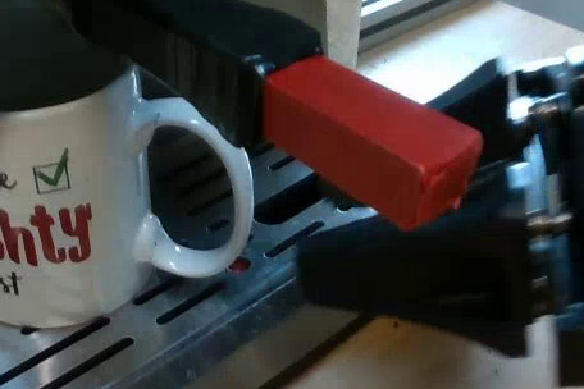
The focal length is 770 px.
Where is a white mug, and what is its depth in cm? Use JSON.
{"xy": [31, 123], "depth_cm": 24.5}
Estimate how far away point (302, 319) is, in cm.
33.5
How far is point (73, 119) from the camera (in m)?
0.251
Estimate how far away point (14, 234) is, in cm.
27.3
